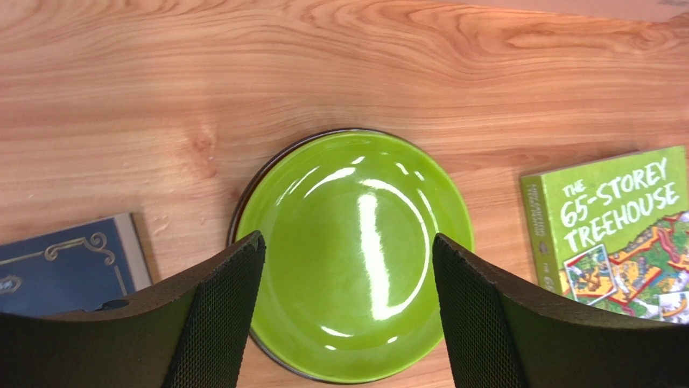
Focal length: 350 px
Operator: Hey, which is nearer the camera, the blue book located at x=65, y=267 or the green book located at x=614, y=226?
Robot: blue book
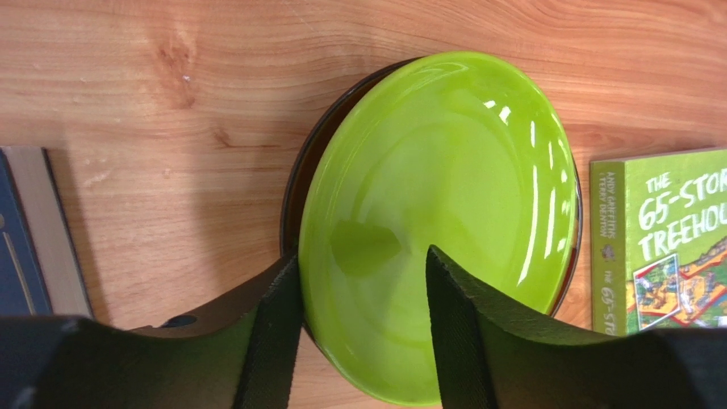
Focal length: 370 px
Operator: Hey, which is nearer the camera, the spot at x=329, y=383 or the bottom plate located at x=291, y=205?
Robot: bottom plate located at x=291, y=205
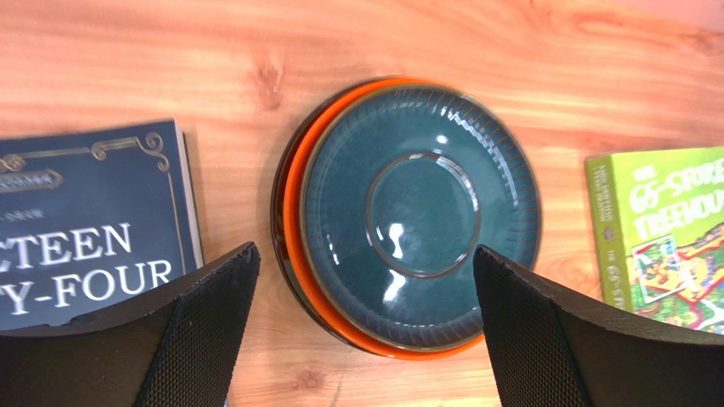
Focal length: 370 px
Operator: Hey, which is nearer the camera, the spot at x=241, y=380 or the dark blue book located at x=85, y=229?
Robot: dark blue book located at x=85, y=229
